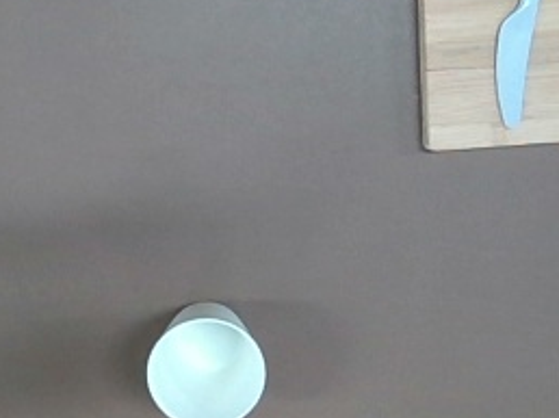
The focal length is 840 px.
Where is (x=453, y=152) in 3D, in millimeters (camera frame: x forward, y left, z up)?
(614, -122, 39)

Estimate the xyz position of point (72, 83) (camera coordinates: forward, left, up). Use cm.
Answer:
(58.4, 14.6, 8.9)

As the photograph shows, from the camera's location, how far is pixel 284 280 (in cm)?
61.7

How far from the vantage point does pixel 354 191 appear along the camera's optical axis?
61.2cm

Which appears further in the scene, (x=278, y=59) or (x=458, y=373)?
(x=458, y=373)

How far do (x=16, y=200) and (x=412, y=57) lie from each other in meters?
0.299

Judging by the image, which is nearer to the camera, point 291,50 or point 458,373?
point 291,50

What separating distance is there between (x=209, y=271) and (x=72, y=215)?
0.352ft

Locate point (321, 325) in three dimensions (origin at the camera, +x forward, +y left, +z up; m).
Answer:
(0.624, -0.030, -0.087)

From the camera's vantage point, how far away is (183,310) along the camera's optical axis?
24.13 inches

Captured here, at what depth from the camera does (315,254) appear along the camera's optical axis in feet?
2.022

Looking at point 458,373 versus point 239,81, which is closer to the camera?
point 239,81

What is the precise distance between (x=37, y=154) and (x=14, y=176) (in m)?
0.024

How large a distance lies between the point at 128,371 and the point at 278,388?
0.113 meters

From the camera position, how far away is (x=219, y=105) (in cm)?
59.6

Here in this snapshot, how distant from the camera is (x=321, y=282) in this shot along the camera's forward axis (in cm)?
62.0

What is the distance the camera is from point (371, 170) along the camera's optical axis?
0.611 m

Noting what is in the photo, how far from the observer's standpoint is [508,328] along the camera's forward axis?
2.084 feet

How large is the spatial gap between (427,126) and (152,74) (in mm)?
195

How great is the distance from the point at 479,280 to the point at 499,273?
0.015 m

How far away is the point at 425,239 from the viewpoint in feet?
2.039
